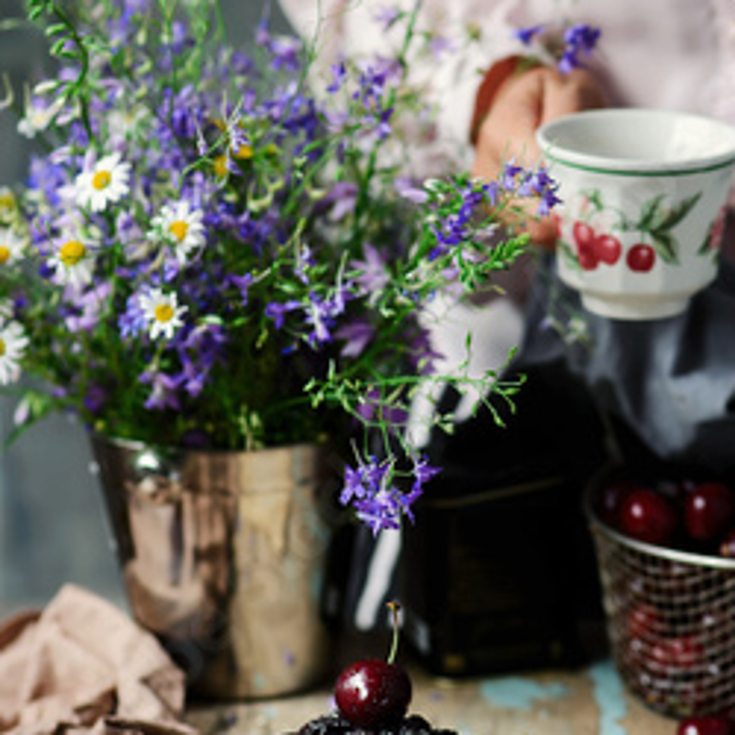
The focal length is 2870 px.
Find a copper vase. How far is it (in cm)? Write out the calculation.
Position in the image: (227, 560)
Edges: (160, 448), (304, 689)
Apparent size = √((304 - 160)² + (689 - 448)²) = 281 px
Real size ≈ 11.3 cm
Depth = focal length · real size / apparent size = 2870 · 11.3 / 281 = 115.4 cm
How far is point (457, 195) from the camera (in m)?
1.04
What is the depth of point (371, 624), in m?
1.26
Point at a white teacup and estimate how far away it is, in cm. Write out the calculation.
Position in the image: (639, 207)
Edges: (636, 318), (642, 110)
Apparent size = √((642 - 636)² + (318 - 110)²) = 208 px
Real size ≈ 7.8 cm
Depth = focal length · real size / apparent size = 2870 · 7.8 / 208 = 107.6 cm
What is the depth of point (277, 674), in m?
1.18
